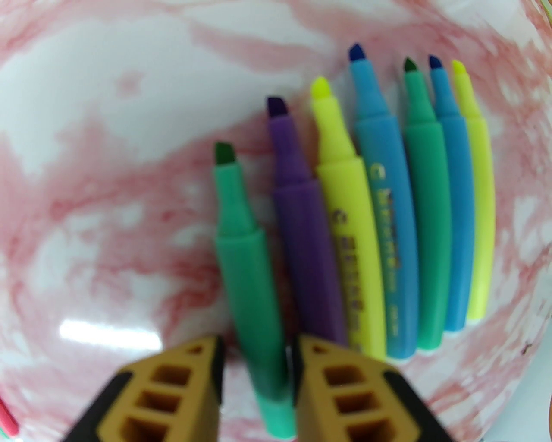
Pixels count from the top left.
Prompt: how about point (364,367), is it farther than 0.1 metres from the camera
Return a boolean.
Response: False

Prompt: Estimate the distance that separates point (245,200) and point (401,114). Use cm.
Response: Point (245,200) and point (401,114) are 6.6 centimetres apart.

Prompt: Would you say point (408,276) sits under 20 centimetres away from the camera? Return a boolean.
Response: True

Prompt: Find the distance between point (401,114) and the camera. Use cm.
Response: The range from the camera to point (401,114) is 9.2 centimetres.

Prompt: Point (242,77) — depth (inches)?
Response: The range from the camera to point (242,77) is 3.3 inches.

